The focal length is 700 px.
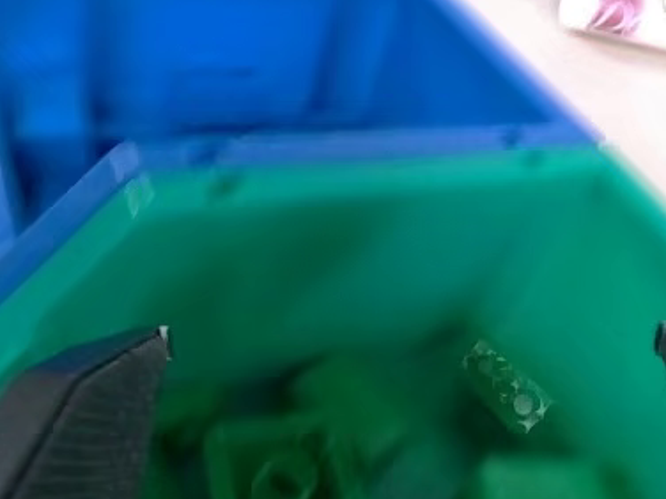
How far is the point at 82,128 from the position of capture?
0.219 m

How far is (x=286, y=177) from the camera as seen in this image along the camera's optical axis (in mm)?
151

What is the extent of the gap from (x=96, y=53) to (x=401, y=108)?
0.114 metres

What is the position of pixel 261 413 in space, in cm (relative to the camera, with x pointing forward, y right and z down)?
(19.3, -2.0, 4.5)

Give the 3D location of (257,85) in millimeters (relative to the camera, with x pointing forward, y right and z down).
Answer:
(272, -28, -62)

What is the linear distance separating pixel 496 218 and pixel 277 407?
81 mm

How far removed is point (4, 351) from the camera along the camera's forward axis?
0.462ft

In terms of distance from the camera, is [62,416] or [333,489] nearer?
[62,416]

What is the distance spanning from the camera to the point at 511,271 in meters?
0.214

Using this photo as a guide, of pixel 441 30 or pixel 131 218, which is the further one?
pixel 441 30

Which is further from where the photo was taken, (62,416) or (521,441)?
(521,441)

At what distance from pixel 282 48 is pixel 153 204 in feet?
0.487

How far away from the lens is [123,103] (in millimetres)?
255

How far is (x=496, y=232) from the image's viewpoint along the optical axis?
0.646 feet

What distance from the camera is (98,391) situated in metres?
0.076

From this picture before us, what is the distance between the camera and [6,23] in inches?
8.66

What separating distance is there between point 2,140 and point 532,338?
165mm

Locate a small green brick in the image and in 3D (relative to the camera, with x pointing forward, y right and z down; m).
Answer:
(507, 381), at (0.220, 0.056, 0.042)
